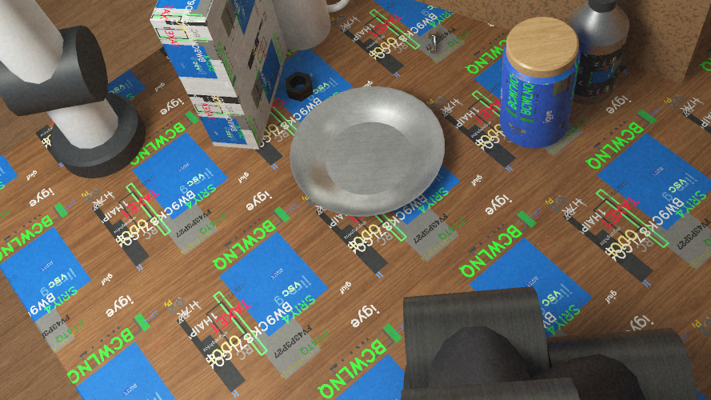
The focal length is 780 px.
depth of the bolt at (433, 39)
=> around 100.9 centimeters
is the plate at (367, 151) behind the jar at (538, 82) depth-wise
Yes or no?
=> yes
What's the distance to the bottle at (598, 48) from the camera position?
=> around 85.2 centimeters
What's the distance from my viewpoint to the spot at (653, 22)?
=> around 88.1 centimeters
How far apart, point to point, are the spot at (43, 69) and the spot at (43, 119)?
=> around 126.3 centimeters
distance camera the spot at (449, 8)
=> around 103.9 centimeters
Guess how far the spot at (43, 69) is from the lens.
=> around 82.9 centimeters
Is it more than 90 centimeters from the camera to the spot at (43, 119)? Yes or no?
=> yes
